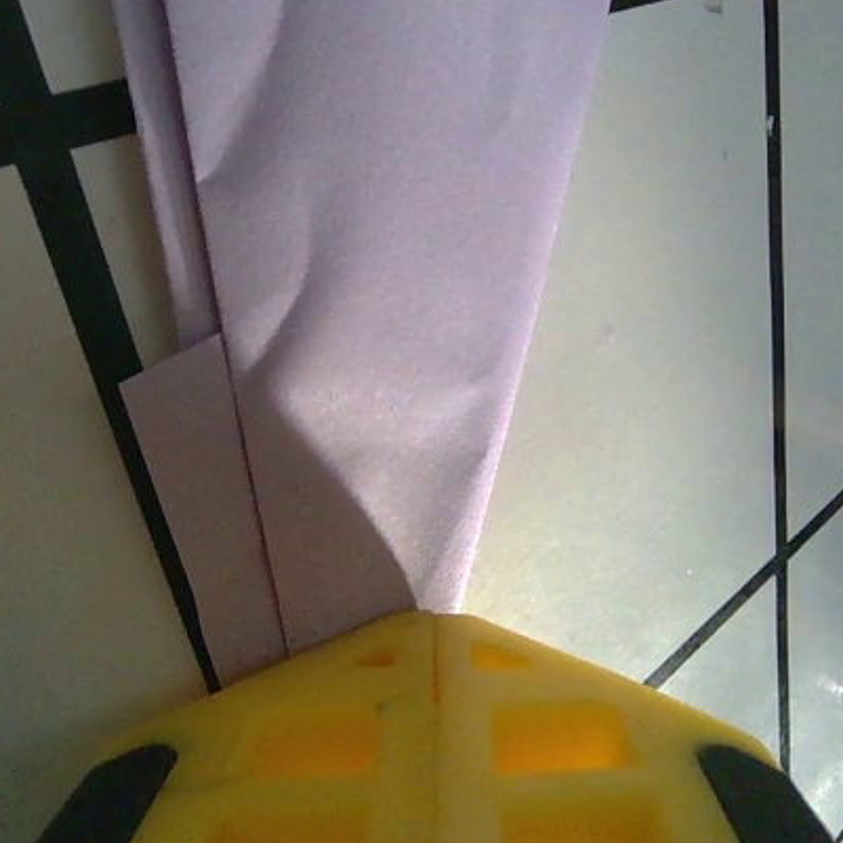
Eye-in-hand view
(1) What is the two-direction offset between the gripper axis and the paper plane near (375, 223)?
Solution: 0.005m left, 0.049m up
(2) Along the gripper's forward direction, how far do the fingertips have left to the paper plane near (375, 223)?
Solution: approximately 0.006m
